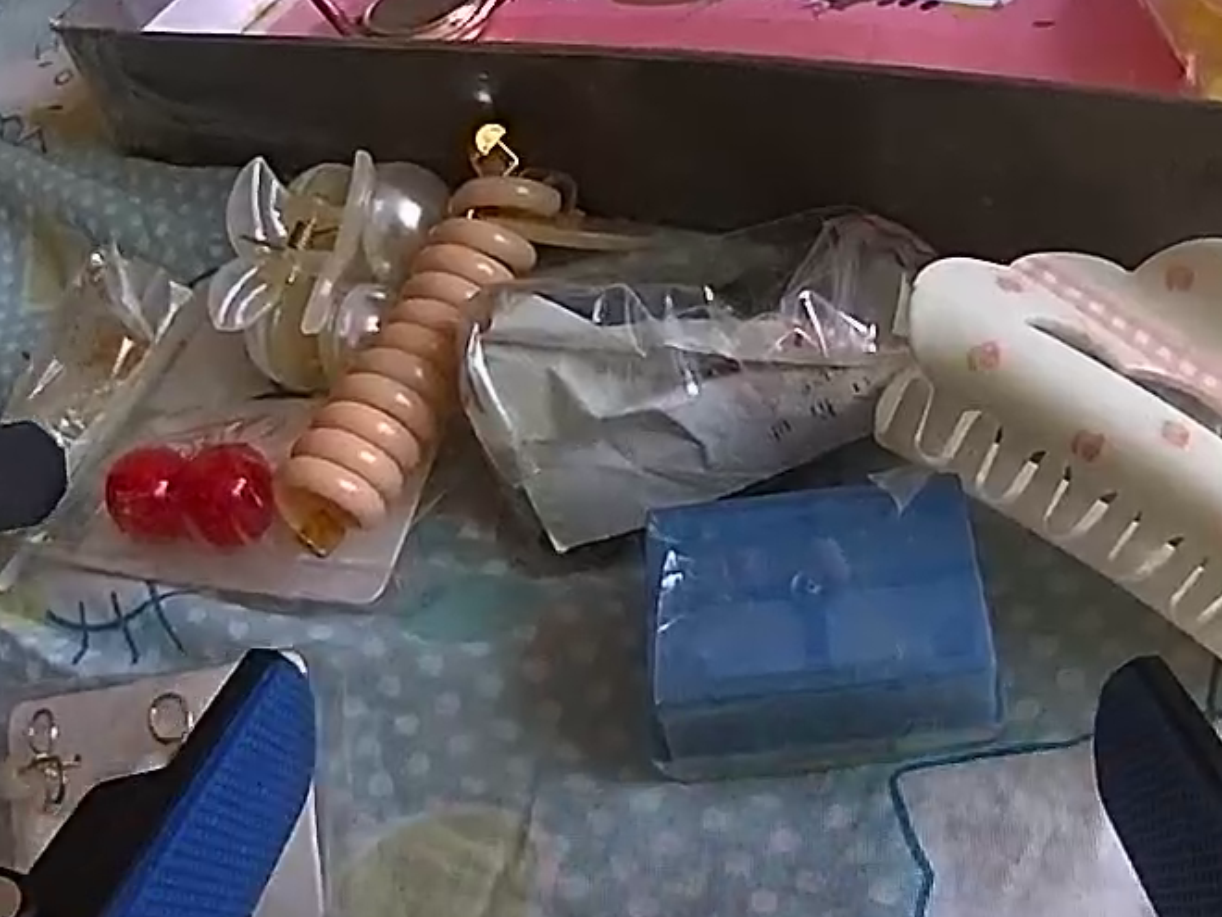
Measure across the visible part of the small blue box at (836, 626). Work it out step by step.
Real size ≈ 3.9 cm
Edges: (652, 646), (987, 610)
Apparent size = sqrt((987 - 652)^2 + (646 - 610)^2) = 337 px
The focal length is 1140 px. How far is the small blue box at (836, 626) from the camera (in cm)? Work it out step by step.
Distance from the camera = focal length * real size / apparent size = 1140 * 3.9 / 337 = 13.2 cm
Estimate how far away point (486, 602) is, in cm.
16.2
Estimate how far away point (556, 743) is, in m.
0.147
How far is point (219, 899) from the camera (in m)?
0.088
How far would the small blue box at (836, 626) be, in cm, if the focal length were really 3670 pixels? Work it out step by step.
Distance from the camera = focal length * real size / apparent size = 3670 * 3.9 / 337 = 42.5 cm
